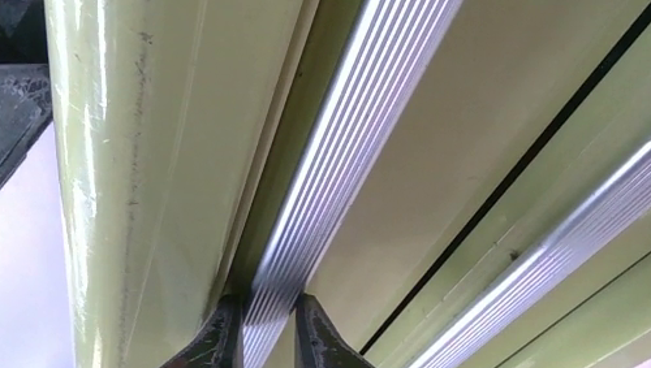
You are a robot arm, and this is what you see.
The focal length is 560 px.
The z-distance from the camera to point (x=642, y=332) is 0.178m.
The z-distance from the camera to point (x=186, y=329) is 0.140m.
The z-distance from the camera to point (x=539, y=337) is 0.197m.
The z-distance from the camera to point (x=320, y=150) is 0.103m.
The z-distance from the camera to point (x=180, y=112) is 0.091m.
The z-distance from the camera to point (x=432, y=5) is 0.088m.
